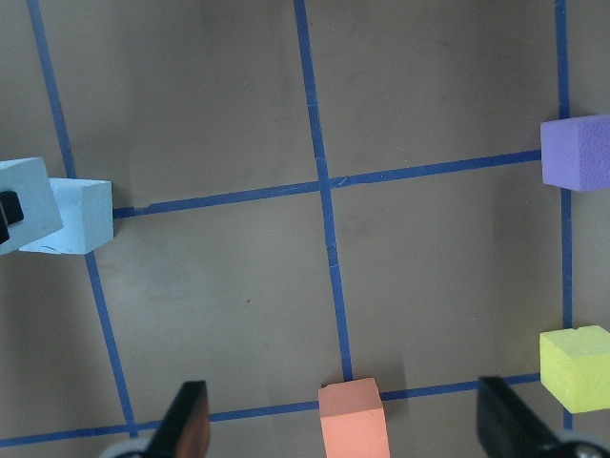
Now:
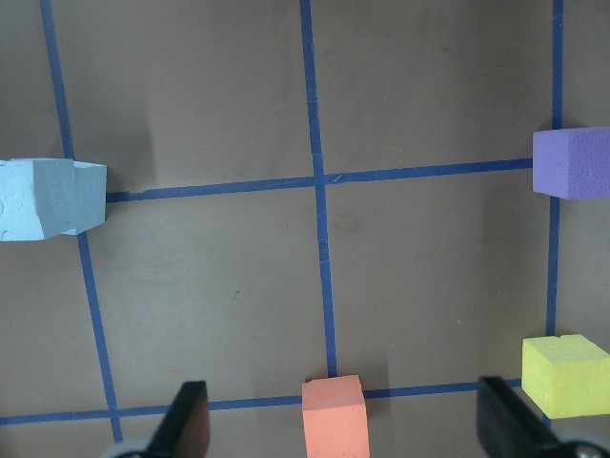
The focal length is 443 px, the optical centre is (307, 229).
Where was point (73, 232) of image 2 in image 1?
[82, 250]
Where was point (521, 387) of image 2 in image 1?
[541, 382]
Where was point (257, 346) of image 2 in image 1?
[271, 354]
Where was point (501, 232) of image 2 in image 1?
[513, 226]
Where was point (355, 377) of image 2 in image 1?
[372, 380]
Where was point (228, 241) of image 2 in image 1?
[235, 251]
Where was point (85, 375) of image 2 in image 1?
[101, 391]
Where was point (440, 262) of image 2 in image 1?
[452, 261]
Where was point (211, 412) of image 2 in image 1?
[227, 421]
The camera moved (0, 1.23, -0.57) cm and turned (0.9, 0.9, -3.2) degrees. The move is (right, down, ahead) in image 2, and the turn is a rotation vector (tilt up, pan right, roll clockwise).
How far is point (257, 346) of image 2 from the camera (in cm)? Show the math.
Match in image 1: (271, 354)
Lens distortion: small
With the camera's turn undone = (271, 354) rotated by (-0.9, -0.9, 3.2) degrees = (257, 359)
Parallax in y = 359 - 346 = 13 px
Pixels from centre = 359 - 229 = 130 px
Depth = (focal length * move down - pixels from centre * move ahead) / parallax = (443 * 1.23 - 130 * (-0.57)) / 13 = (544.89 - (-74.1)) / 13 = 618.99 / 13 = 47.6 cm
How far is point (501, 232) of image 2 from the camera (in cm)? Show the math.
Match in image 1: (513, 226)
Lens distortion: small
With the camera's turn undone = (513, 226) rotated by (-0.9, -0.9, 3.2) degrees = (504, 244)
Parallax in y = 244 - 232 = 12 px
Pixels from centre = 244 - 229 = 15 px
Depth = (focal length * move down - pixels from centre * move ahead) / parallax = (443 * 1.23 - 15 * (-0.57)) / 12 = (544.89 - (-8.55)) / 12 = 553.44 / 12 = 46.1 cm
